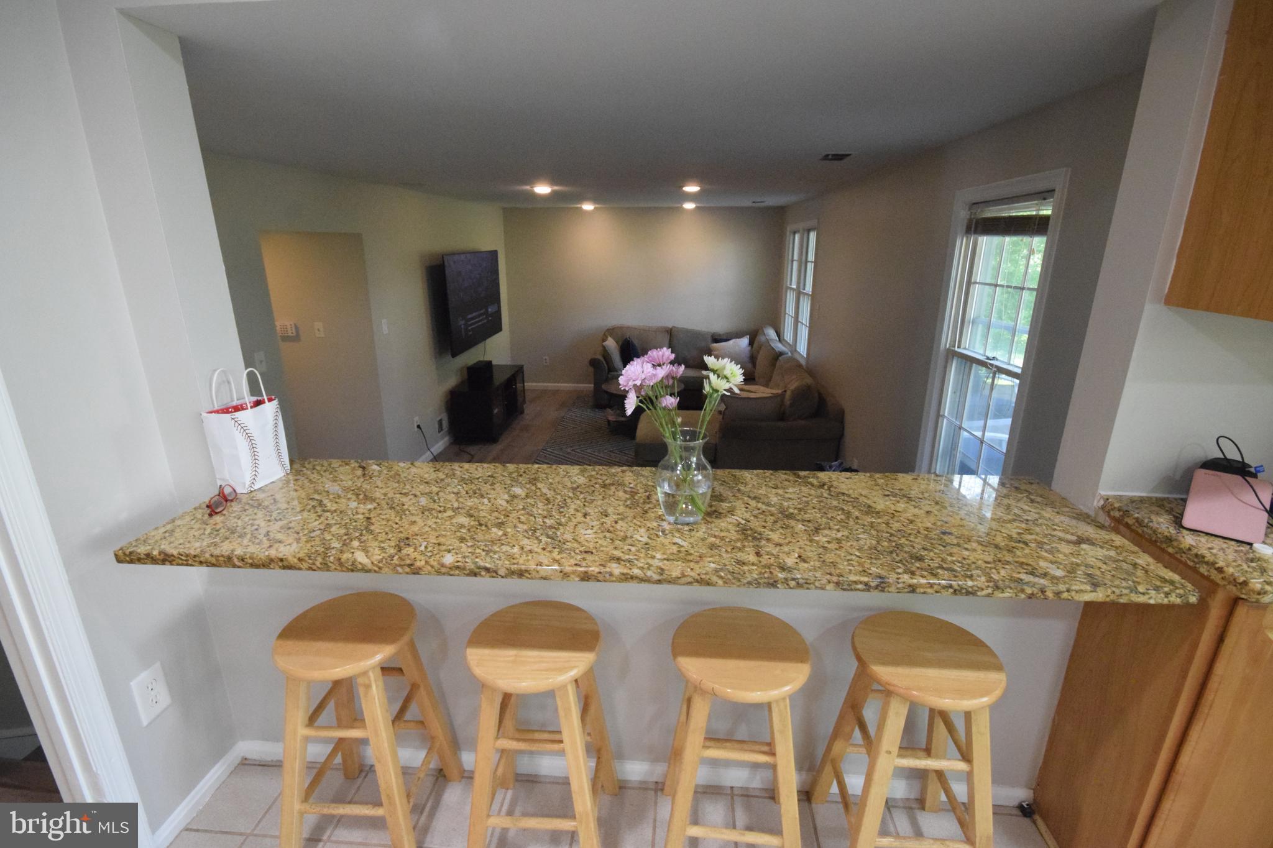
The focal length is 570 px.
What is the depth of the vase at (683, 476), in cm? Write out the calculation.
Endpoints: (683, 427), (683, 524)
Real size ≈ 23.9 cm
Size in the image = 524 − 427 = 97 px
Distance from the camera = focal length × real size ÷ size in the image = 570 × 23.9 ÷ 97 = 140.4 cm
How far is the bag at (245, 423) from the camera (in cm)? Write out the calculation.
Endpoints: (220, 368), (251, 491)
Real size ≈ 35.8 cm
Size in the image = √((251 − 220)² + (491 − 368)²) = 127 px
Distance from the camera = focal length × real size ÷ size in the image = 570 × 35.8 ÷ 127 = 160.7 cm
